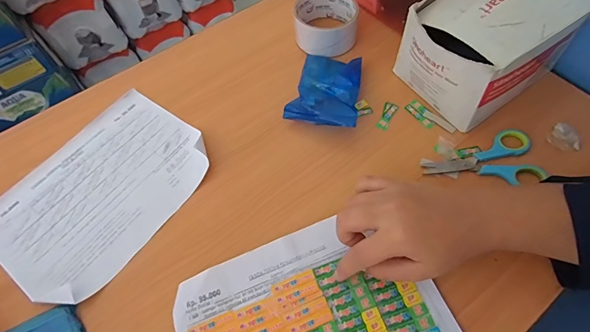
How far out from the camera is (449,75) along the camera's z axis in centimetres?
34.1

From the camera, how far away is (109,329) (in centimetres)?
33.0

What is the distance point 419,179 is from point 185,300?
24.9 centimetres

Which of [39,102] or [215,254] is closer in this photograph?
[215,254]

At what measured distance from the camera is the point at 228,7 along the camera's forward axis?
1404mm

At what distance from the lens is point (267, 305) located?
0.32m

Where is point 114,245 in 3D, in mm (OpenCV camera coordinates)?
(-171, 75, 361)

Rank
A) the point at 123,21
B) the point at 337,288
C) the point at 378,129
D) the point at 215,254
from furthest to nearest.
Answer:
the point at 123,21, the point at 378,129, the point at 215,254, the point at 337,288

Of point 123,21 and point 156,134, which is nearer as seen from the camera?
point 156,134

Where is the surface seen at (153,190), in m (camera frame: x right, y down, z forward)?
(-0.148, 0.025, 0.392)

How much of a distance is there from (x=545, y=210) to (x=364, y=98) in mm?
216

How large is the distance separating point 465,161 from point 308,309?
8.49 inches

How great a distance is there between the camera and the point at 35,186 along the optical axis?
0.41 meters

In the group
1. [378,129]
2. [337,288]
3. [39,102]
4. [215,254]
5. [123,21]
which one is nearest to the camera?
[337,288]

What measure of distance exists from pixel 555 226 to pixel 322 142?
22.9 cm

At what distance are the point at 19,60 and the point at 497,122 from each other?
116.1 centimetres

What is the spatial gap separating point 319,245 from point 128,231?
18.8 centimetres

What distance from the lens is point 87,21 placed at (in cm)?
113.3

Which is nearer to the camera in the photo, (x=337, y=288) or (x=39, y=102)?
(x=337, y=288)

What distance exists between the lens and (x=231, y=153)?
40.9 centimetres

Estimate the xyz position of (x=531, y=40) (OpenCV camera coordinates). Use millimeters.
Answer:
(218, -115, 318)

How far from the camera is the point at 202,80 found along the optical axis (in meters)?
0.47

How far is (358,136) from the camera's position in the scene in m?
0.40
